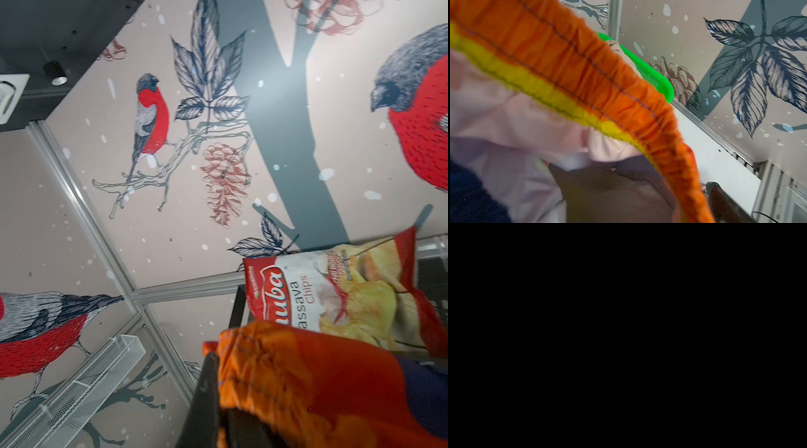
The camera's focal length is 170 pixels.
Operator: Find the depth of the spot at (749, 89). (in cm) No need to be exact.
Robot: About 45 cm.
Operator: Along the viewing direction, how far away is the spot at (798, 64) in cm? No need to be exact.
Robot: About 35 cm.
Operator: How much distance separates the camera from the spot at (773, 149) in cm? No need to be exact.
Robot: About 50 cm.
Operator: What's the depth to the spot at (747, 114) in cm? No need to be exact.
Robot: About 50 cm.
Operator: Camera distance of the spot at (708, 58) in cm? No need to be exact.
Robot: About 49 cm.
